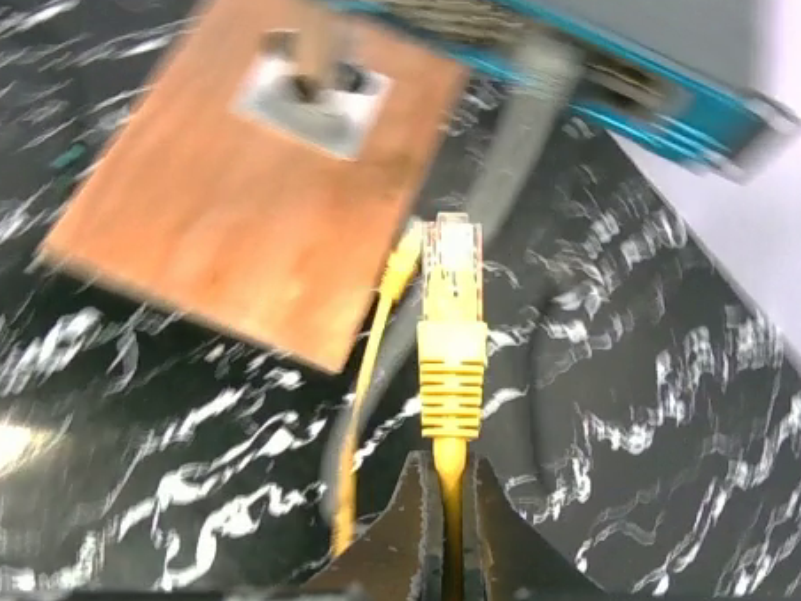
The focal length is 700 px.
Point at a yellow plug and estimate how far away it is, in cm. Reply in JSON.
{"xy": [449, 330], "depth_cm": 13.4}
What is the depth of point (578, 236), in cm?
64.4
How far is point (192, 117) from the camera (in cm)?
54.2
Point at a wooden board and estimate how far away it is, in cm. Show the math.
Pixel: (209, 215)
Opposite edges: (137, 109), (401, 222)
Size in the image = sqrt((401 - 137)^2 + (222 - 109)^2) = 287 px
True size ≈ 21.9 cm
Distance = focal length * true size / size in the image = 700 * 21.9 / 287 = 53.4 cm
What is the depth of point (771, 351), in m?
0.675
